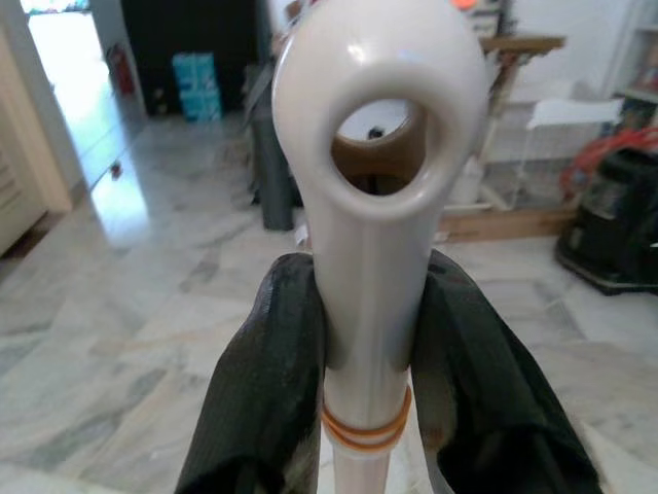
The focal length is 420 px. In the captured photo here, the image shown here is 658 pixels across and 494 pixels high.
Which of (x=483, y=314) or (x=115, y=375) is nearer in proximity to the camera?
(x=483, y=314)

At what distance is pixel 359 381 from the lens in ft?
0.301

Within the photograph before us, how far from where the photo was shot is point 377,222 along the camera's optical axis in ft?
0.204

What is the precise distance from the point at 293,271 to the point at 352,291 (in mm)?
14

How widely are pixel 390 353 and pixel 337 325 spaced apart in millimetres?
13

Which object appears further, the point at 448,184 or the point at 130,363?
the point at 130,363

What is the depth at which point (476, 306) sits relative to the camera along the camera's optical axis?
0.241ft

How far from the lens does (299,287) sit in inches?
3.03

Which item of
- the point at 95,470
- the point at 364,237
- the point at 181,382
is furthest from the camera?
the point at 181,382

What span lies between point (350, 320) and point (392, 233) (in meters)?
0.022

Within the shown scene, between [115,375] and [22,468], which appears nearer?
[22,468]

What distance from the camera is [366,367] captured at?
0.088 m

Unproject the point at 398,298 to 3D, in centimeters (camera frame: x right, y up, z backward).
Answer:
(1.1, -0.9, -7.5)

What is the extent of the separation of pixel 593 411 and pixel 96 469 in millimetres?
1130

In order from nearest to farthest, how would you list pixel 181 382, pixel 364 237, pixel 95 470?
pixel 364 237
pixel 95 470
pixel 181 382

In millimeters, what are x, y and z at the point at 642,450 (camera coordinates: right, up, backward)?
(672, -440, -919)

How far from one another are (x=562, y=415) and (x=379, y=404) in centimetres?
4.3

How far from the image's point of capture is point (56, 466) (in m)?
0.886

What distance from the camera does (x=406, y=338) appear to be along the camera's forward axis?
3.29 inches

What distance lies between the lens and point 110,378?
108.0 cm

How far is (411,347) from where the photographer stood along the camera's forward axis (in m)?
0.087

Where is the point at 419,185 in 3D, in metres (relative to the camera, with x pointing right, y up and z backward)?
(0.013, 0.009, -0.063)

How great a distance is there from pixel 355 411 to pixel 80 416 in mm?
1130
